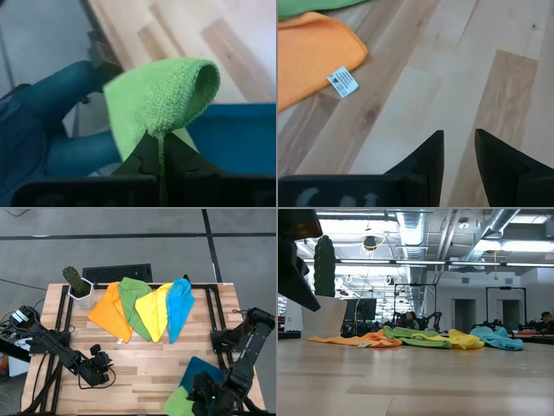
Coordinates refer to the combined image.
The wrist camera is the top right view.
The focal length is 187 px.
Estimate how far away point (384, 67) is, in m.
0.200
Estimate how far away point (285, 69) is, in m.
0.194
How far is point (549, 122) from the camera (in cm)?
17.6
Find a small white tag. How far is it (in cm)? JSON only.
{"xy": [342, 81], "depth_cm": 18.9}
